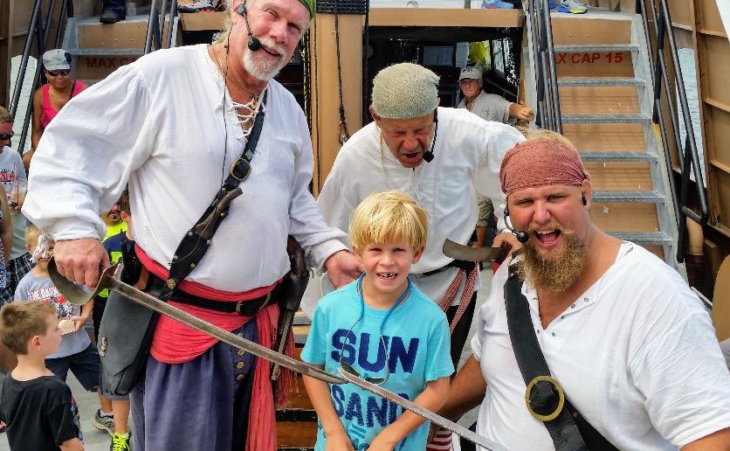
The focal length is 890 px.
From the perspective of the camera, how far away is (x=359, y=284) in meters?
2.69

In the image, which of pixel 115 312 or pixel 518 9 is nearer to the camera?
pixel 115 312

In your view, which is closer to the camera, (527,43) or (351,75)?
(351,75)

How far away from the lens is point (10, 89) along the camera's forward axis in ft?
24.4

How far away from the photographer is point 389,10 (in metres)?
8.03

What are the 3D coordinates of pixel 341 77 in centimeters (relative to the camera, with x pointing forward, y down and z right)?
(417, -69, -11)

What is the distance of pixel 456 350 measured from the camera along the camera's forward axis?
3.46 meters

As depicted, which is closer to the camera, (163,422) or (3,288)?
(163,422)

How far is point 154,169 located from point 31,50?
5652 millimetres

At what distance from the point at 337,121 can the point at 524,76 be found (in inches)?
164

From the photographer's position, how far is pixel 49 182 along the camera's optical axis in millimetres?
2303

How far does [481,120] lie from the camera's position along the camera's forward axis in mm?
3506

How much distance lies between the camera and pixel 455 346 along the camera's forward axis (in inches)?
136

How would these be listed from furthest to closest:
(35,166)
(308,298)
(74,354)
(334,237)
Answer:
(74,354), (308,298), (334,237), (35,166)

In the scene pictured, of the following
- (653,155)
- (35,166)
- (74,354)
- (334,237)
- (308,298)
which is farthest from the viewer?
(653,155)

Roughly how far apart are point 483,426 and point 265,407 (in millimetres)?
693

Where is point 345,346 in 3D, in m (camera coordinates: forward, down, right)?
(2.62, 0.35, -0.06)

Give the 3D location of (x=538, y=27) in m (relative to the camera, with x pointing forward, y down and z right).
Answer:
(6.98, -1.56, 1.37)

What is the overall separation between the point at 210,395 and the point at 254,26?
1043 mm

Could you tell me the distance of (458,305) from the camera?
3461 mm

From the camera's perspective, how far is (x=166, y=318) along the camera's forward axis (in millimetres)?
2504

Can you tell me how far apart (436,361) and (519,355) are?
0.50 m

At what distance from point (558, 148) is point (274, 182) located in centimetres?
86
